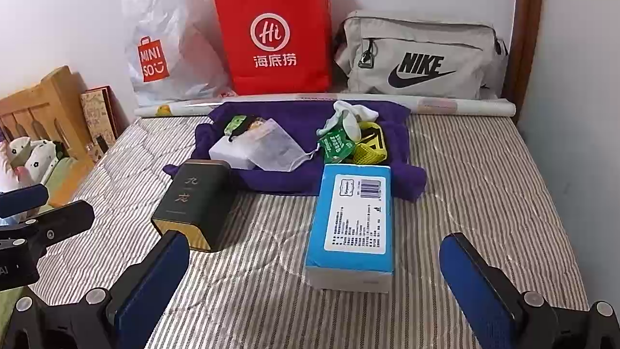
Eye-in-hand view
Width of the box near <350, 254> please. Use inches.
Roughly 3.4 in.

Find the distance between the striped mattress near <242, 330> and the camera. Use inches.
The depth is 11.0 in.

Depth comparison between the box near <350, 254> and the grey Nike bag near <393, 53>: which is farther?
The grey Nike bag is the more distant one.

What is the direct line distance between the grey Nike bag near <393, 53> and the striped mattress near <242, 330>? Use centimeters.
Estimated: 53.8 cm.

